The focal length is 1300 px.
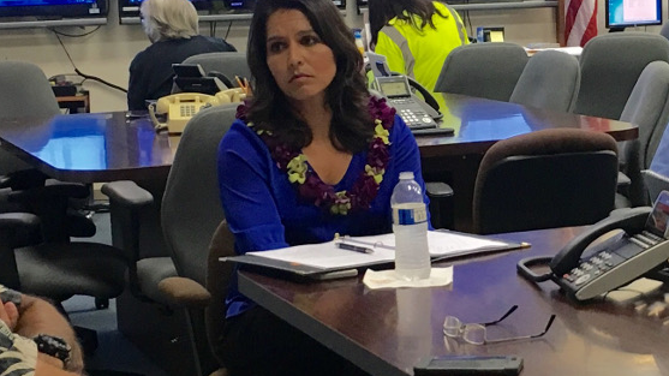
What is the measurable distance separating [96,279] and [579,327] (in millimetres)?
2343

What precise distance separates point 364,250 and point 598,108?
328 cm

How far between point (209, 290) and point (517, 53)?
3860 mm

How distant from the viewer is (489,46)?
6268 millimetres

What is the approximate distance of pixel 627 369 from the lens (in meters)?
1.73

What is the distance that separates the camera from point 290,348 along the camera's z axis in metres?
2.56

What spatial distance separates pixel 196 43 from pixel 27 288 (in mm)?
2513

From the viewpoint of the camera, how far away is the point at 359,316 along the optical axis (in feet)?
6.90

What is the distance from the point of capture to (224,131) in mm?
3717

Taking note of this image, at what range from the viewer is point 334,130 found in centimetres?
295

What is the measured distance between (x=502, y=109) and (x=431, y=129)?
828mm

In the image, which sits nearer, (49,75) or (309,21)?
(309,21)

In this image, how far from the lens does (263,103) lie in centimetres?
296

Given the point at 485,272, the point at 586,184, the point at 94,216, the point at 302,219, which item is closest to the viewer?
the point at 485,272

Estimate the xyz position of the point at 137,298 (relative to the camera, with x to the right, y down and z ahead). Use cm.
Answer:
(-64, 36, 433)

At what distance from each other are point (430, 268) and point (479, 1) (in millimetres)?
6353

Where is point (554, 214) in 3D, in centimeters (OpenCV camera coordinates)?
(59, 7, 350)

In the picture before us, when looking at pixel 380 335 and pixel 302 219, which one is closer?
pixel 380 335

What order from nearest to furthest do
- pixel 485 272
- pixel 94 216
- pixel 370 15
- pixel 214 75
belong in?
pixel 485 272, pixel 214 75, pixel 370 15, pixel 94 216

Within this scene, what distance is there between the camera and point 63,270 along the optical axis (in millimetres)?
4082

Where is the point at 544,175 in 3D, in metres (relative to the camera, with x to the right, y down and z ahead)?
(0.56, -0.03, 3.46)

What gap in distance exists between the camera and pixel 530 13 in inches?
349

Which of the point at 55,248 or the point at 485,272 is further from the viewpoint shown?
the point at 55,248
